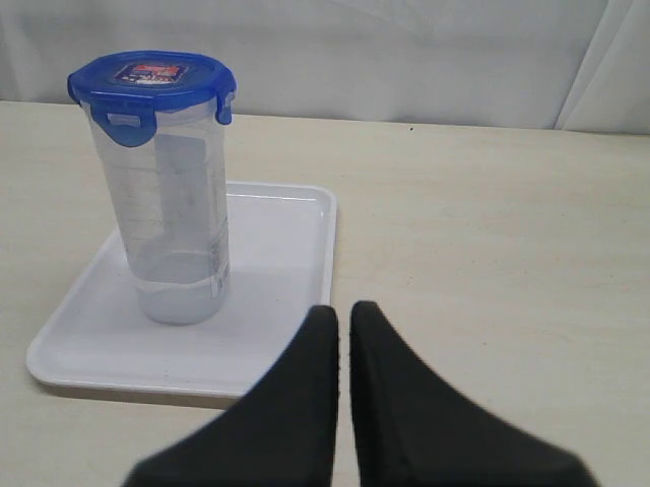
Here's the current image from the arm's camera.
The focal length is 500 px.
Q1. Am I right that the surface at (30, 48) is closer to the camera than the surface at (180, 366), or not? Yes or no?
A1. no

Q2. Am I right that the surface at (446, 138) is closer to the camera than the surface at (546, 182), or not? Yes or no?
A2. no

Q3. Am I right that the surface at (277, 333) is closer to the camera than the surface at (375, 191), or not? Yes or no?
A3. yes

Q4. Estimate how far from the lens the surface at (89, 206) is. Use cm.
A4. about 49.5 cm

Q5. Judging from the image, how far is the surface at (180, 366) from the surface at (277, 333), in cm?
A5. about 7.1 cm

